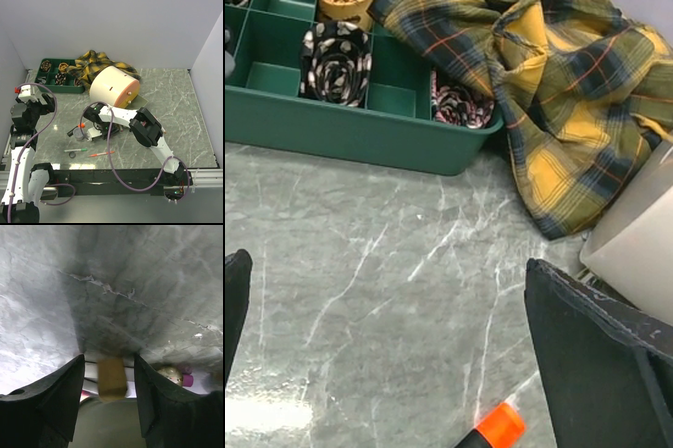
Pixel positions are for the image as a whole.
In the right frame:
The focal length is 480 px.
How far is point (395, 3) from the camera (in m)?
0.433
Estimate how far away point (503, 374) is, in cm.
39.6
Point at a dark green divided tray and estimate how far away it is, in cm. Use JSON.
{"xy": [279, 116], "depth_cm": 40.5}
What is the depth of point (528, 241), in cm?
46.7
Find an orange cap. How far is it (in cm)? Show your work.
Position in the image: (501, 429)
Edges: (488, 415), (514, 442)
Apparent size = √((514 − 488)² + (442 − 415)²) = 37 px
Real size ≈ 2.7 cm
Distance = focal length × real size ÷ apparent size = 480 × 2.7 ÷ 37 = 35.0 cm
